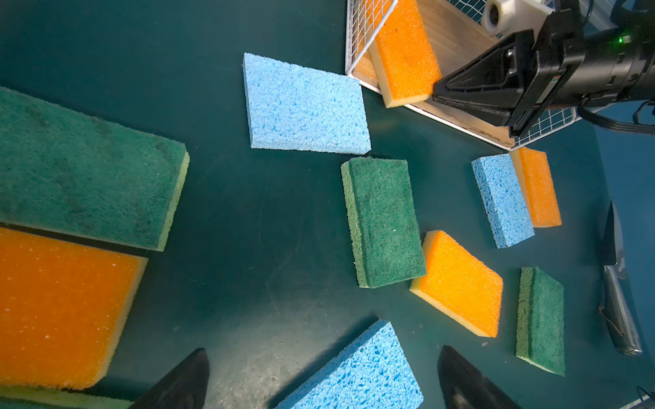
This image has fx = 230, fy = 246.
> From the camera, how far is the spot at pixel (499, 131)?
33.4 cm
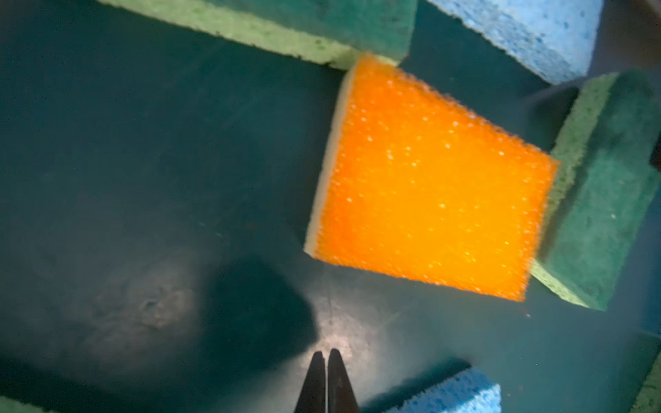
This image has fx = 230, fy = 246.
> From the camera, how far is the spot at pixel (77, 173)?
7.1 cm
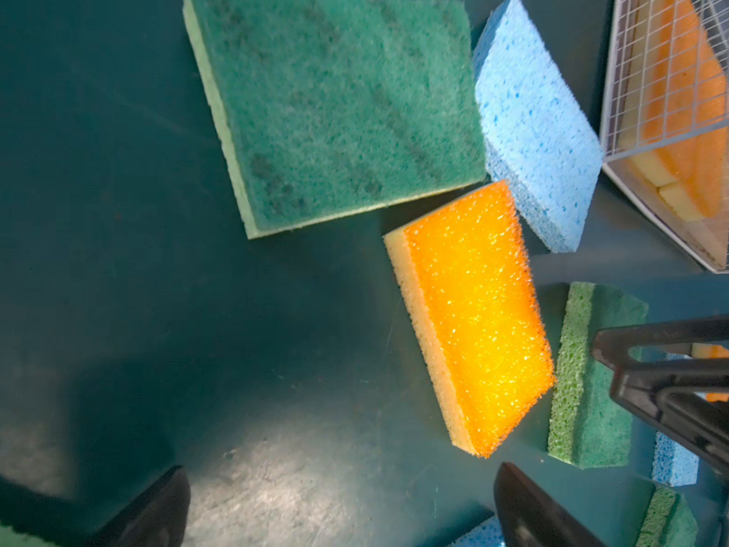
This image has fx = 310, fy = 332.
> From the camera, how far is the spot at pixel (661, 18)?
22.9 cm
